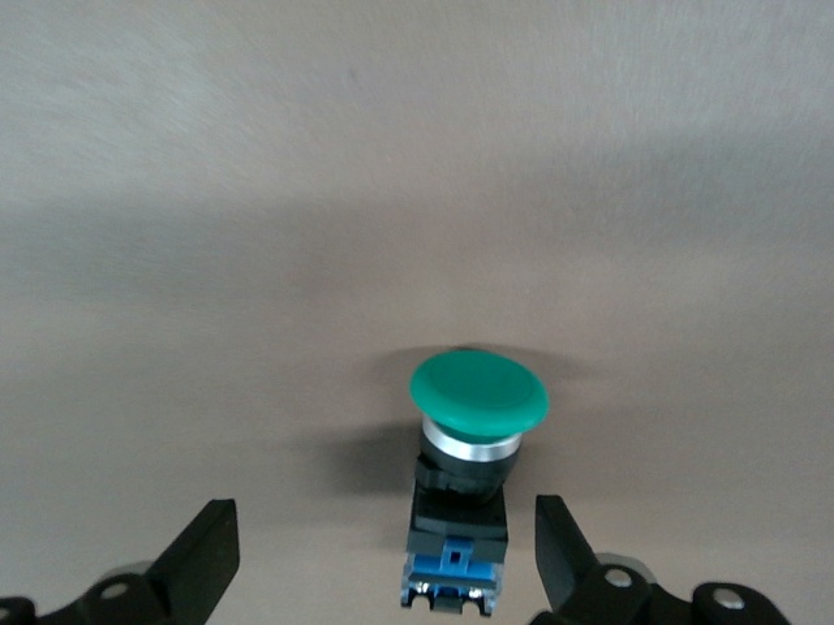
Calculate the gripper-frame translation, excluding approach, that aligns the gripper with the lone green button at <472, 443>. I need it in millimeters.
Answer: 24 mm to the right; 31 mm up.
